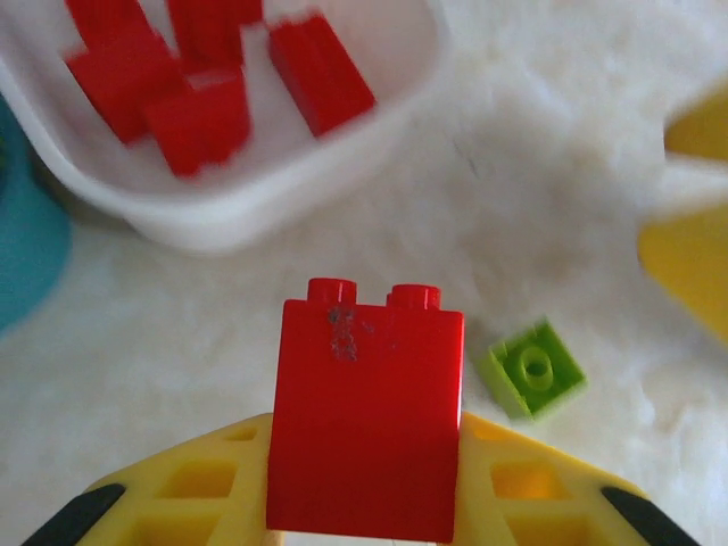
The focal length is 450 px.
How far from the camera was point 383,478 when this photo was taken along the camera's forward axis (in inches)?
2.80

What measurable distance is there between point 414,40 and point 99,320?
0.600 feet

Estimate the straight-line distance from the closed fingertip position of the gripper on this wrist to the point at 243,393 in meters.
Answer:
0.106

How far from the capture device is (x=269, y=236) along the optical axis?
213mm

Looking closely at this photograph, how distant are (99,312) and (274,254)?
0.079 m

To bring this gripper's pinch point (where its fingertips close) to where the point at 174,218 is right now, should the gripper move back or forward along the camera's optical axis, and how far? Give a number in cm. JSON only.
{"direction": "forward", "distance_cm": 5.0}

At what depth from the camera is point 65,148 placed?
0.154 m

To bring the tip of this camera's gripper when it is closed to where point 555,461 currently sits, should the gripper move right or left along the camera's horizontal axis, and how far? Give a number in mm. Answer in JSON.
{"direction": "right", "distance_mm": 31}

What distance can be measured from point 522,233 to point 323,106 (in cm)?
11.8

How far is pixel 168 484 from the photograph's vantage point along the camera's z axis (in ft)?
0.211

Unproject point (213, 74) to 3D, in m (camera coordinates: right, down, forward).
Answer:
(-0.076, -0.107, 0.235)

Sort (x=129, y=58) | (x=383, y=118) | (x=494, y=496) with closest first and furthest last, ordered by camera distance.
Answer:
(x=494, y=496), (x=383, y=118), (x=129, y=58)

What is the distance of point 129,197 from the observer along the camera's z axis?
0.141 m

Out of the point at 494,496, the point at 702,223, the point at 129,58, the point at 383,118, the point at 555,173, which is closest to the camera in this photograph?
the point at 494,496

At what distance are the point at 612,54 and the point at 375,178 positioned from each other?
185mm

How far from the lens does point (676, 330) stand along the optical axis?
0.718ft

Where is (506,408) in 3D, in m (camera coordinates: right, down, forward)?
(0.063, 0.056, 0.188)

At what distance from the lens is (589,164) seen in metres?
0.248

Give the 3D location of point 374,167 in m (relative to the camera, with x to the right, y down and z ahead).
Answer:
(0.009, -0.056, 0.231)

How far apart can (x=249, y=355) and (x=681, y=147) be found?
0.606ft

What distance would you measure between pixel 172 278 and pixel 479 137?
0.176m

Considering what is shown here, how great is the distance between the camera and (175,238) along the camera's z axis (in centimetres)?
18.8

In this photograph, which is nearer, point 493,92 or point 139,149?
point 139,149

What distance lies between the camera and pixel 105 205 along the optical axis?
5.52 inches

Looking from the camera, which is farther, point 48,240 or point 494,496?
point 48,240

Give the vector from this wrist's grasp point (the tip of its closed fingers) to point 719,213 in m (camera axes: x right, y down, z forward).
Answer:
(0.076, -0.048, 0.000)

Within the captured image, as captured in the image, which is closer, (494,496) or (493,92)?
(494,496)
